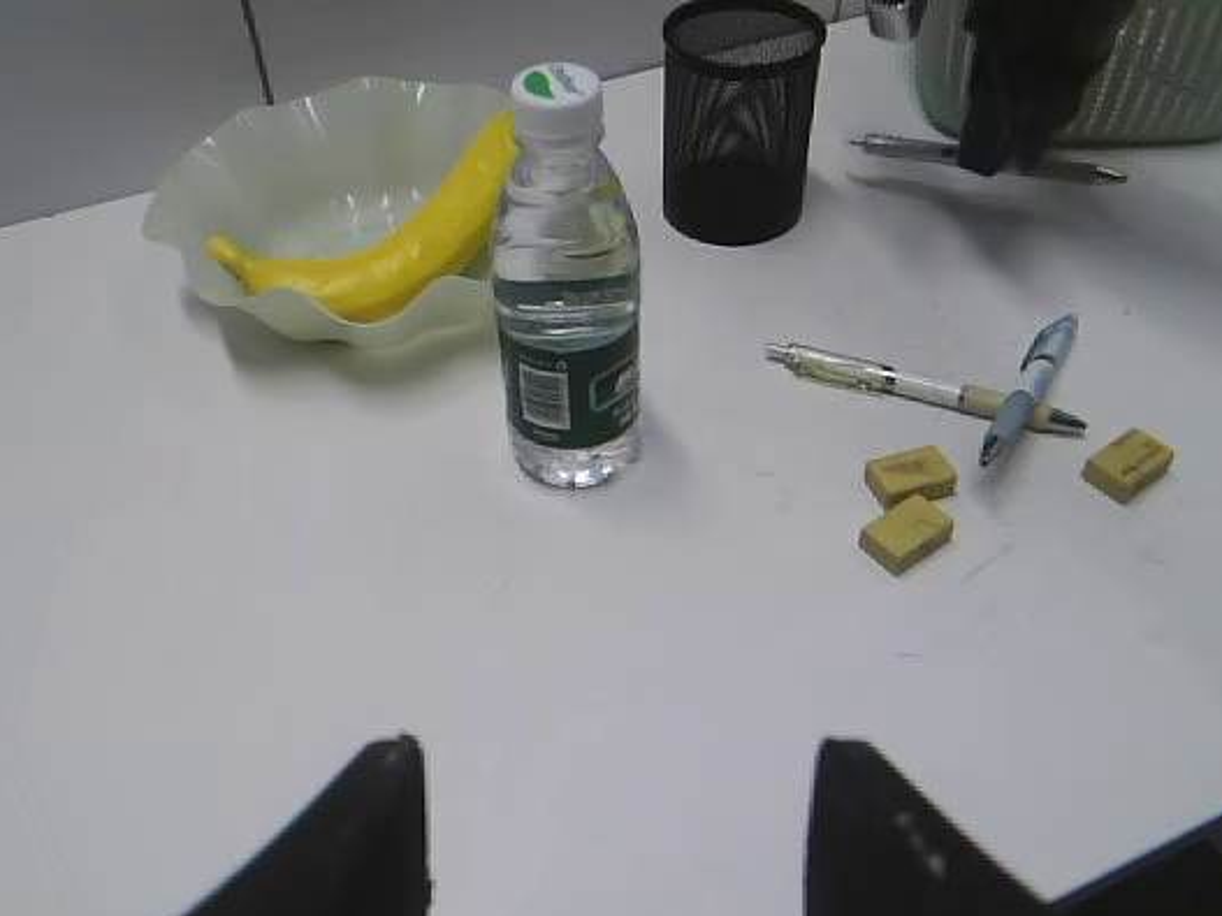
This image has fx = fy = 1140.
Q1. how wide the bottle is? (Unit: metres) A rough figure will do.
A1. roughly 0.05m

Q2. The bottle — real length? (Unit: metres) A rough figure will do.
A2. roughly 0.17m

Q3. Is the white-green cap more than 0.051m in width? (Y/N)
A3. N

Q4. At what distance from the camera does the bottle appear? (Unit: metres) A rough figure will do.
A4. roughly 0.42m

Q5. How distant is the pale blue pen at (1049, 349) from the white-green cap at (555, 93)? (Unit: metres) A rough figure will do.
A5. roughly 0.27m

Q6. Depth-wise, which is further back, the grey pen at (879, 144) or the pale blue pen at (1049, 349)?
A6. the grey pen

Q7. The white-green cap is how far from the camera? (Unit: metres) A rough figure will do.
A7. roughly 0.38m

